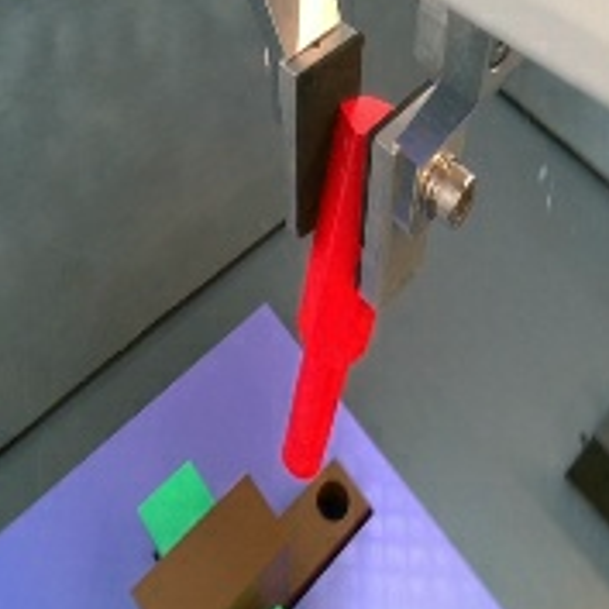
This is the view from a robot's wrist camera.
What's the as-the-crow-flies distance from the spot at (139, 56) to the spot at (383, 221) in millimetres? 347 mm
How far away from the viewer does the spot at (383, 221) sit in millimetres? 121 mm
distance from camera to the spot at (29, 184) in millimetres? 379 mm
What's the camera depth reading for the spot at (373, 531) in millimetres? 305 mm
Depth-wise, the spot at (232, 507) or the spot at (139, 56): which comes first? the spot at (232, 507)
